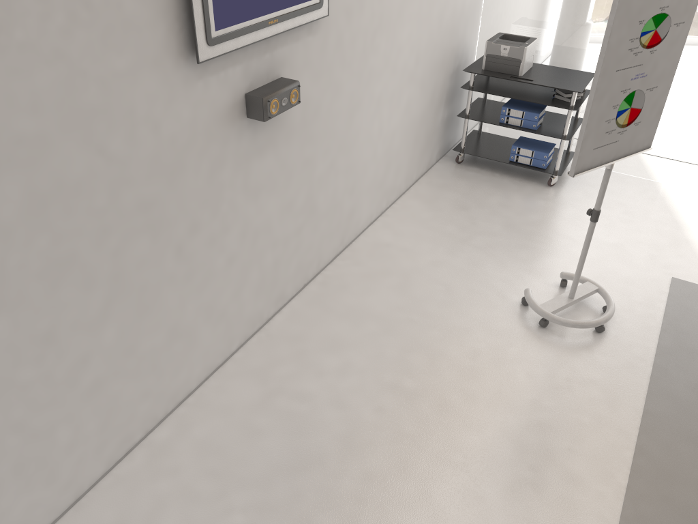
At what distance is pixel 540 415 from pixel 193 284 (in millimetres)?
1882

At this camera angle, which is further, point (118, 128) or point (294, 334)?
point (294, 334)

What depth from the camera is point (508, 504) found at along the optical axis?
8.84 feet

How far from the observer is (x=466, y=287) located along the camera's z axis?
4011 mm

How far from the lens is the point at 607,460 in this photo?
9.51 feet

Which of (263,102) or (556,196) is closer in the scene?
(263,102)

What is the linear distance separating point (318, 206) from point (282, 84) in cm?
101

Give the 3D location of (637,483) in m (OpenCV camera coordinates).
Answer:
(1.33, 1.02, 2.79)

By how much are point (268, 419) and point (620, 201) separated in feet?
11.7

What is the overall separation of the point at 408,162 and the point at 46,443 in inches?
135

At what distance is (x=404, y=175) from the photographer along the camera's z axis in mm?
4976

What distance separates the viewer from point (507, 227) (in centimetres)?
466

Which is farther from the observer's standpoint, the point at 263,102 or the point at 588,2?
the point at 588,2

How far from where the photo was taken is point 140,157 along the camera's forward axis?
238 cm

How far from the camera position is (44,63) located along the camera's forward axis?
1.91 metres

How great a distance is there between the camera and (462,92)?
564 centimetres

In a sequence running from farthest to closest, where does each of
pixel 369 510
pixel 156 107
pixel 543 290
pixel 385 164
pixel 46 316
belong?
pixel 385 164 > pixel 543 290 > pixel 369 510 > pixel 156 107 > pixel 46 316

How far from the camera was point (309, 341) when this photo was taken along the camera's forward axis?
354cm

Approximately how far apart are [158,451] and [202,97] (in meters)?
1.66

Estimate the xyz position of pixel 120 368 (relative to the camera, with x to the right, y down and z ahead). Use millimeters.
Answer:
(-1003, 465, 2652)

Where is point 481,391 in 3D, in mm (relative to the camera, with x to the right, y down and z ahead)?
(712, 697, 3246)

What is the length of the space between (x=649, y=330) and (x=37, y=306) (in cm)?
333

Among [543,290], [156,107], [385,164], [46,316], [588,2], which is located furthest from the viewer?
[588,2]
